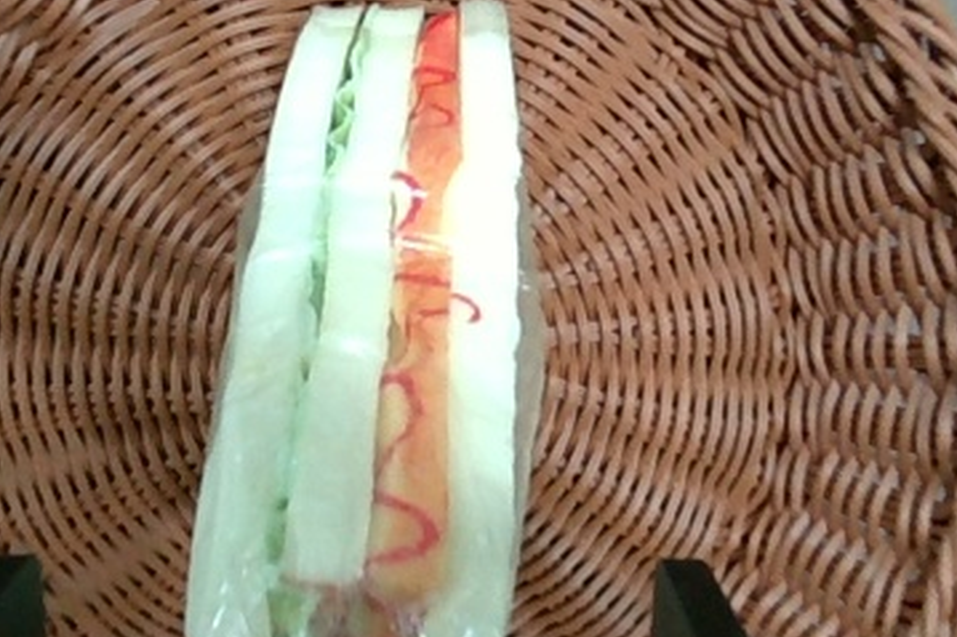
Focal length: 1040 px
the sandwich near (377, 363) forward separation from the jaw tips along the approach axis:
1.4 cm
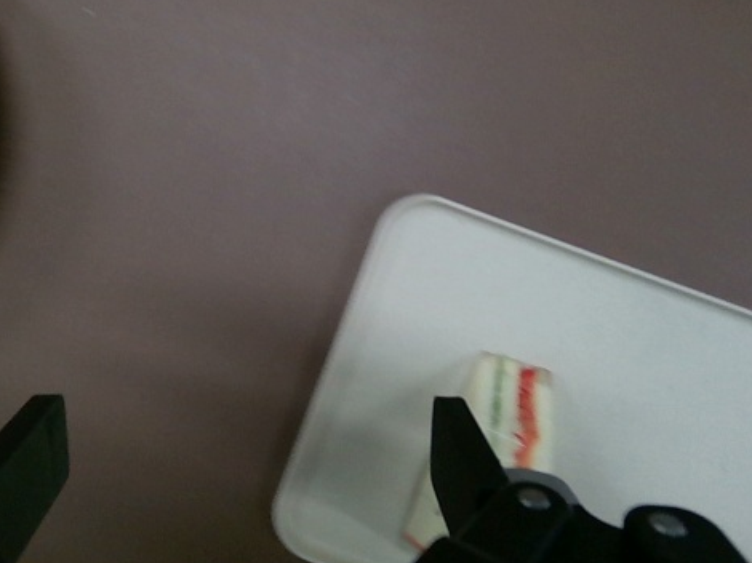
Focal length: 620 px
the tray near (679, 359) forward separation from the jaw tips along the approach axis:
23.2 cm
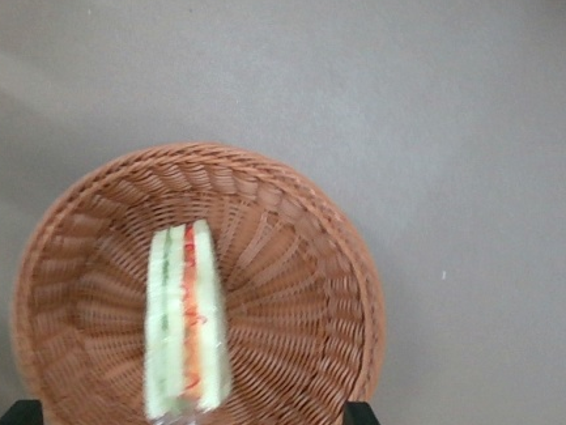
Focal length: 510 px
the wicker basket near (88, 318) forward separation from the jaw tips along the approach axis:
27.4 cm
